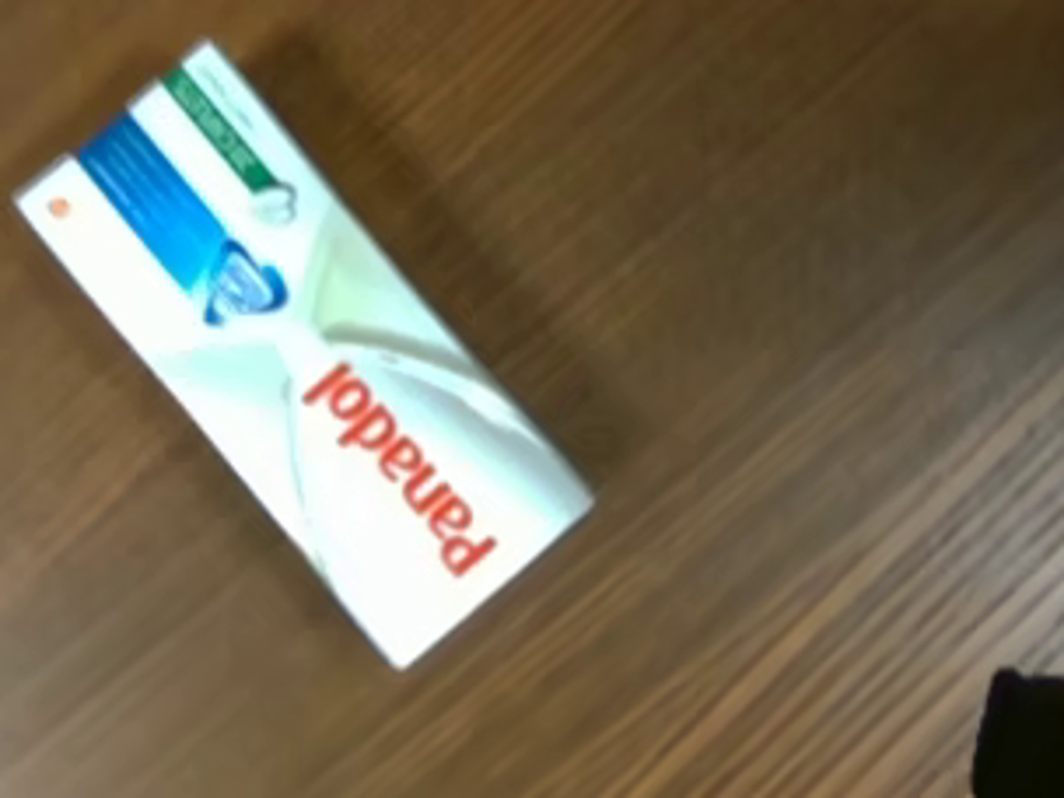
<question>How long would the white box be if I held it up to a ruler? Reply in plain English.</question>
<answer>I'd put the white box at 119 millimetres.</answer>
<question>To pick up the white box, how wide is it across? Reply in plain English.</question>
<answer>48 millimetres wide.</answer>
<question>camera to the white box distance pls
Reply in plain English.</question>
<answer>It's roughly 221 millimetres from the lens.</answer>
